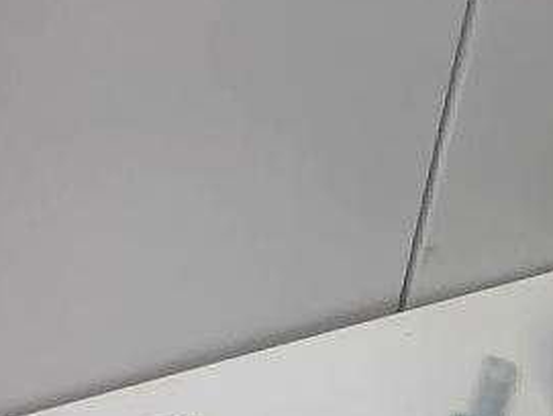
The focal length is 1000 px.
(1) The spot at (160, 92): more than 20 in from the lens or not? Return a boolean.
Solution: false
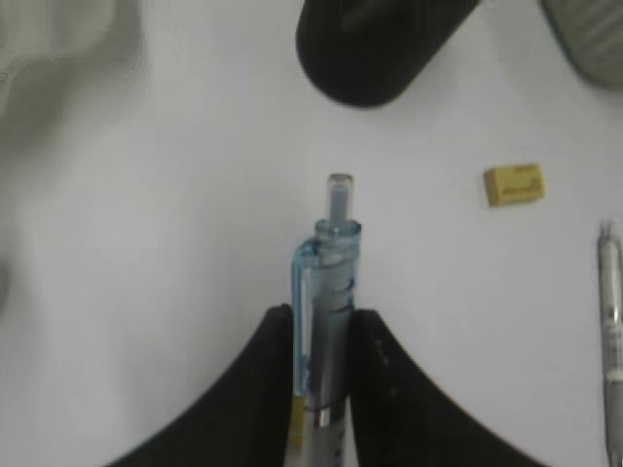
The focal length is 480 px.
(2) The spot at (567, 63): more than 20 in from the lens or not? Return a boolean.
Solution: false
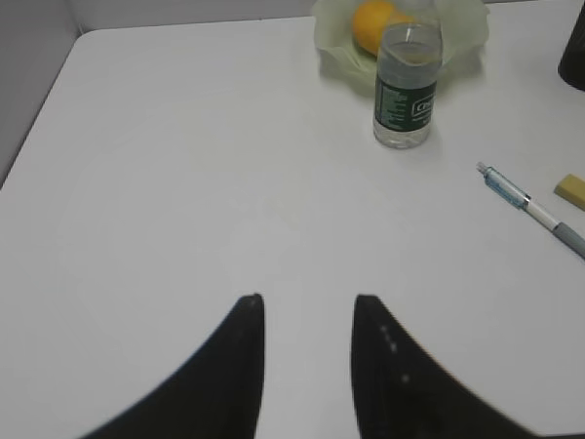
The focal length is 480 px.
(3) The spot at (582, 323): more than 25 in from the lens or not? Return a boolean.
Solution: false
